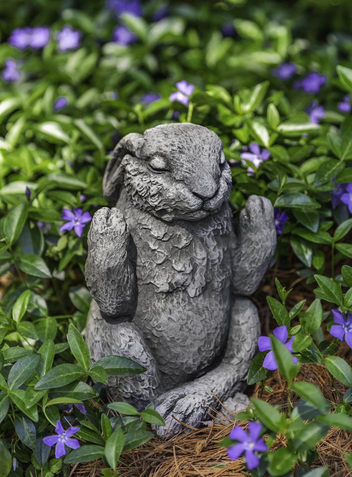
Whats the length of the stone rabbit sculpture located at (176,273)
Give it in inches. 9.7 inches.
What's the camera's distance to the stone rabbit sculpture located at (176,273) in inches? 21.1 inches.
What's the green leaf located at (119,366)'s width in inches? 0.6 inches.
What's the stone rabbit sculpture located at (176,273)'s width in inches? 5.9 inches.
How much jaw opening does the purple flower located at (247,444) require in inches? 1.3 inches.
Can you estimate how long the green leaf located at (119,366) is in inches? 1.6 inches.
